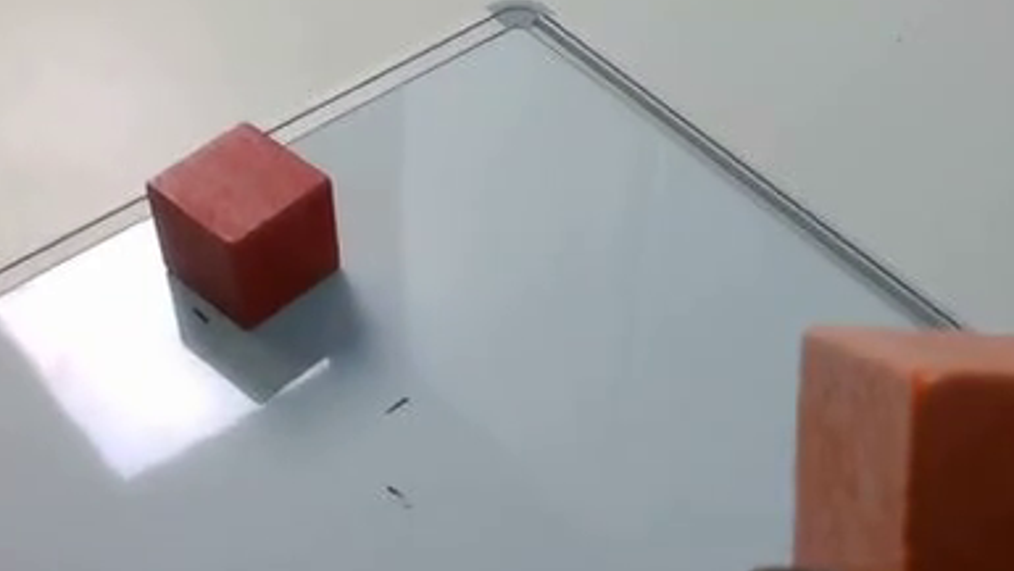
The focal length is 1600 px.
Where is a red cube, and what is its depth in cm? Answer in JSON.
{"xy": [243, 211], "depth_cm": 59.4}
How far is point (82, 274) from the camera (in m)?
0.636
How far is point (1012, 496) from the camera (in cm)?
9.5
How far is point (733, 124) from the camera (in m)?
0.727
